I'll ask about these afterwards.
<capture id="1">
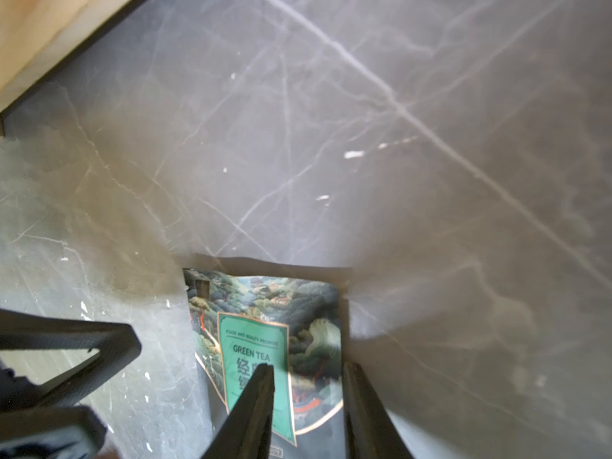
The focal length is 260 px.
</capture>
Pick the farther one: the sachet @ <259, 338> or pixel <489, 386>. Looks like the sachet @ <259, 338>.
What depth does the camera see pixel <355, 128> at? 9.1 centimeters from the camera.
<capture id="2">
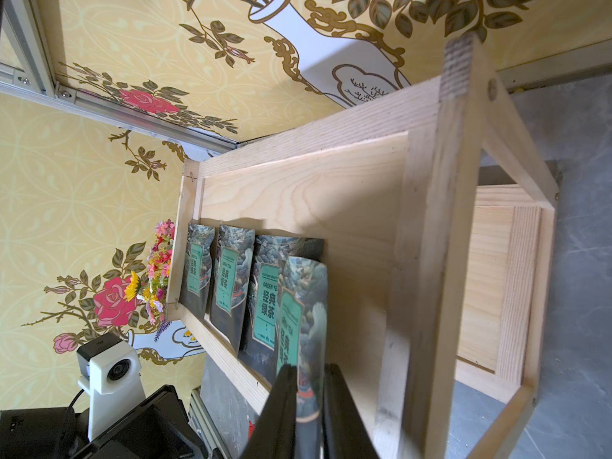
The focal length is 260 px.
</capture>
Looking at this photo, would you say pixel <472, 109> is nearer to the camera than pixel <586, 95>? yes
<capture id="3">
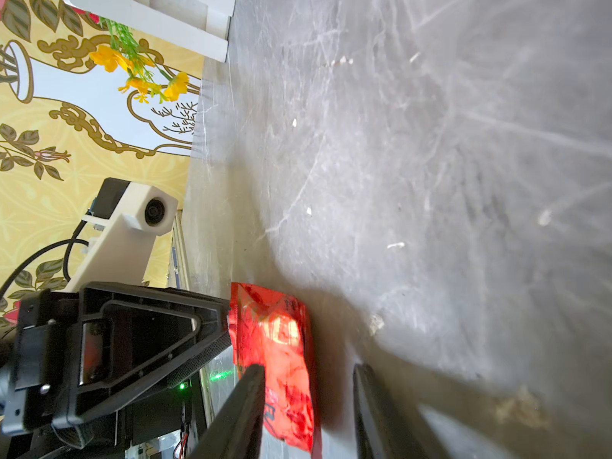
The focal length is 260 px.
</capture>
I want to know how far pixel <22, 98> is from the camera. Roughly 34.6 centimeters from the viewpoint.
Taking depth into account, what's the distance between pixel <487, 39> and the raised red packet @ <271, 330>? roughly 12.2 centimeters
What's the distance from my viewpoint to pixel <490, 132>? Its depth is about 6.9 centimeters.
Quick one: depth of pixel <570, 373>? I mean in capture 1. It's about 7.3 centimeters away.
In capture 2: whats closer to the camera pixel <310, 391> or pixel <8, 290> The nearer one is pixel <310, 391>.
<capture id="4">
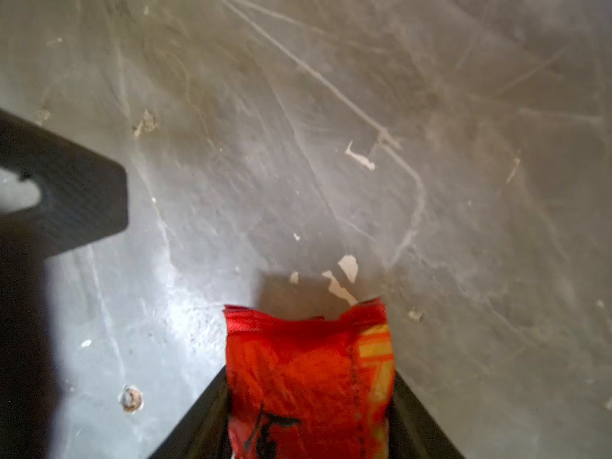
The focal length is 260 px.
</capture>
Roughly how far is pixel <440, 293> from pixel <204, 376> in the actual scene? They're about 10.0 centimeters apart.
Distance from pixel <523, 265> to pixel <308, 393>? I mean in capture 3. About 8.8 centimeters, straight-line.
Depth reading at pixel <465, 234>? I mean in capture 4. It's roughly 9.9 centimeters from the lens.
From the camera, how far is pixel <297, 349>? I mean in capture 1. 10.8 centimeters or so.
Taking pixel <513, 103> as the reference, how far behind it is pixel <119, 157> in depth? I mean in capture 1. 8.6 centimeters, approximately.
